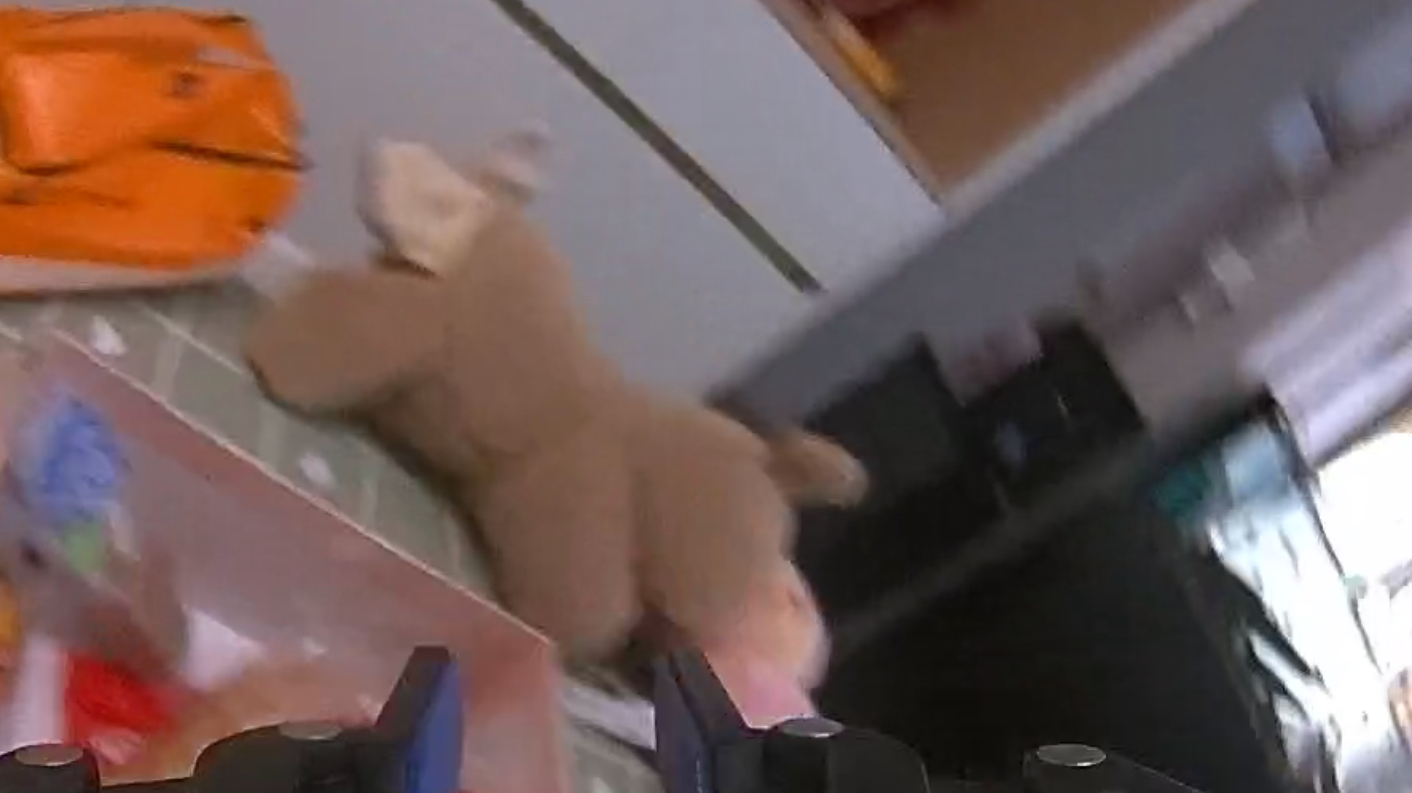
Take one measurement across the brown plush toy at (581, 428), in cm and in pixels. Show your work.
Actual size ≈ 22.5 cm
Edge pixels: (381, 247), (769, 598)
Size in pixels = √((769 - 381)² + (598 - 247)²) = 523 px
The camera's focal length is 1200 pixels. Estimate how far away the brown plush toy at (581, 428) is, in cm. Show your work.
Depth = focal length · actual size / size in pixels = 1200 · 22.5 / 523 = 51.6 cm
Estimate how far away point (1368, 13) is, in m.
2.363
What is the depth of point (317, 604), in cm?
36.6
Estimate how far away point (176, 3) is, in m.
1.111
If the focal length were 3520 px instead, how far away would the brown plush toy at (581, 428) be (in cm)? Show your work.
Depth = focal length · actual size / size in pixels = 3520 · 22.5 / 523 = 151.4 cm
